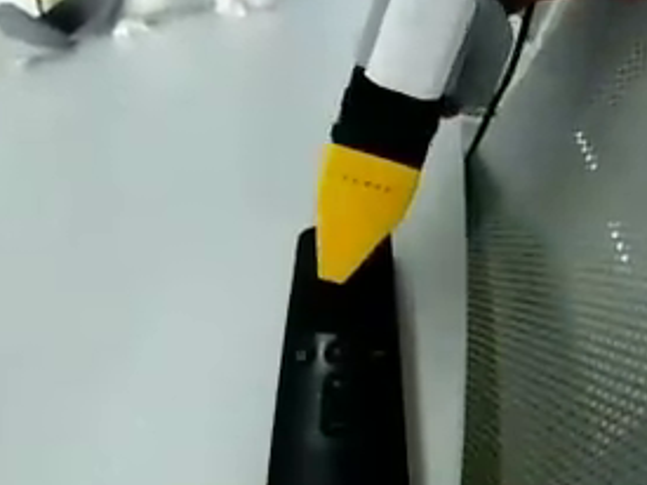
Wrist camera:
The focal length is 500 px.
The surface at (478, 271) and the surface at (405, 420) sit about 97 mm from each other.
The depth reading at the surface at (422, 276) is 192 mm.
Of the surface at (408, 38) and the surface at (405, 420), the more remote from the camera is the surface at (405, 420).
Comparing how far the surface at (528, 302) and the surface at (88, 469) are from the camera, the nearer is the surface at (88, 469).
